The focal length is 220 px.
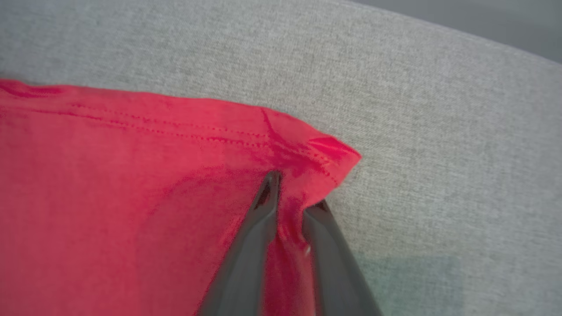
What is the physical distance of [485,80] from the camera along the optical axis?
112mm

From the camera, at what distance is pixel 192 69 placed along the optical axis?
0.361ft

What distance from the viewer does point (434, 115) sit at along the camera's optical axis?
11.0 cm

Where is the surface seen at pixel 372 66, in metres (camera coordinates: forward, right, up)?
(0.113, 0.048, 0.048)

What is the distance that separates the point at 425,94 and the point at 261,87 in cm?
8.6

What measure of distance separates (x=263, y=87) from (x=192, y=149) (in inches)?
1.83

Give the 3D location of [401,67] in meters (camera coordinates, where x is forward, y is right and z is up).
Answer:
(0.113, 0.064, 0.048)

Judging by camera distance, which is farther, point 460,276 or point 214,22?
point 214,22

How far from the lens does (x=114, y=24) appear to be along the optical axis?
0.383 ft

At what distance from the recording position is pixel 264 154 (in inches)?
4.05

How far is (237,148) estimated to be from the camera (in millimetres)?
102

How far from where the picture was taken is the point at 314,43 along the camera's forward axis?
0.381 feet

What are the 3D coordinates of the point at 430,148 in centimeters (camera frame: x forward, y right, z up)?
(10.7, 7.5, 0.4)

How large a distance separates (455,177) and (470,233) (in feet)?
0.086

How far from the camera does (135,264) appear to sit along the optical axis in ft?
0.306

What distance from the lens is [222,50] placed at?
116 millimetres

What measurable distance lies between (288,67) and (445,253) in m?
0.115

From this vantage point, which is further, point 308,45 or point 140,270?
point 308,45

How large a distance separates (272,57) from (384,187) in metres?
0.087

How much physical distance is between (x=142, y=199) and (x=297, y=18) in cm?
12.4
